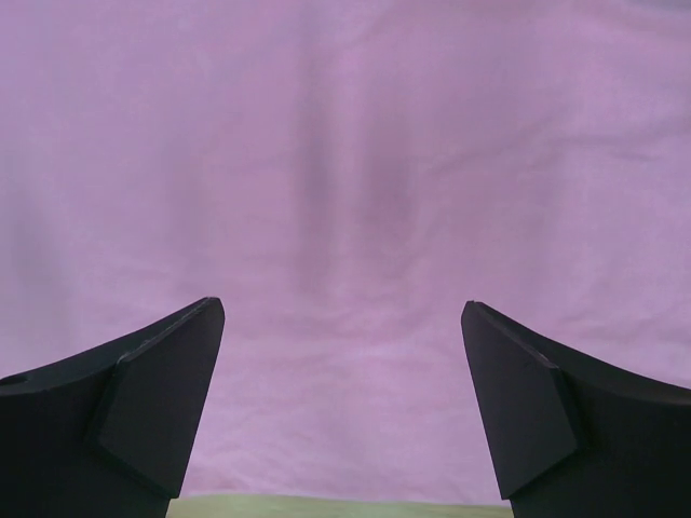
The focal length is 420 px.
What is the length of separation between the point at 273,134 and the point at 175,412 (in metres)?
0.19

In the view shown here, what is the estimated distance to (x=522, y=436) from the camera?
99 millimetres

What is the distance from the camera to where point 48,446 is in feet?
0.21

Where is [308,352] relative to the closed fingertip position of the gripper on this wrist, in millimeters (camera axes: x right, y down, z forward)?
(-24, 46, 141)

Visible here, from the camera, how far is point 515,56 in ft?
0.77

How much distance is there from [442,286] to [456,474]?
5.39 inches

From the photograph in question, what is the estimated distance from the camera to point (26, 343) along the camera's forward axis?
320 mm

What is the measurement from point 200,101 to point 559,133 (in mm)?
217

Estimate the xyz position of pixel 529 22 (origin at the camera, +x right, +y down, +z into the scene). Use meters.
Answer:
(0.100, -0.130, 0.230)

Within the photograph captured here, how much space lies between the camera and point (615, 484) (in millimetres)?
67

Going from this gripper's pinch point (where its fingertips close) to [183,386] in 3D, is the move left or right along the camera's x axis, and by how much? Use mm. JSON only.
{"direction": "left", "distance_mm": 42}

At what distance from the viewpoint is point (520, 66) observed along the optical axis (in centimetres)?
23.5

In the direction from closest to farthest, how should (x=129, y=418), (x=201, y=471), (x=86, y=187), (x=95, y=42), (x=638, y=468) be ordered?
(x=638, y=468) < (x=129, y=418) < (x=95, y=42) < (x=86, y=187) < (x=201, y=471)

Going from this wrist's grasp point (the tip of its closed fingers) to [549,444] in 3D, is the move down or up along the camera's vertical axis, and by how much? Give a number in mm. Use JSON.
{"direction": "down", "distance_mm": 20}

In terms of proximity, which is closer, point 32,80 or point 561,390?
point 561,390

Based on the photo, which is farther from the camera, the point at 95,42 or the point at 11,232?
the point at 11,232

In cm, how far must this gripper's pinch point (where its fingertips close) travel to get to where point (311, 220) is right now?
13.0

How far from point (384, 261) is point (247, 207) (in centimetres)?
9.5

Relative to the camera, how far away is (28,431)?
0.06 metres

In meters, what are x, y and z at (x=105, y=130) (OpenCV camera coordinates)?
(-0.160, -0.085, 0.276)

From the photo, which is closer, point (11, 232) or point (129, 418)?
point (129, 418)

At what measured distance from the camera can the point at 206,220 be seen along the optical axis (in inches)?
11.02

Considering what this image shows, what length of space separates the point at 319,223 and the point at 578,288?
0.17m

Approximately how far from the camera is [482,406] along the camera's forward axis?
0.13 meters

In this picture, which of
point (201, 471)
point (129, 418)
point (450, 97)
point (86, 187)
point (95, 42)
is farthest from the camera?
point (201, 471)

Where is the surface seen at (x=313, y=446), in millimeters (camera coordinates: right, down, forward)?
(-24, 136, 305)

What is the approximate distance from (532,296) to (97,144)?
0.30m
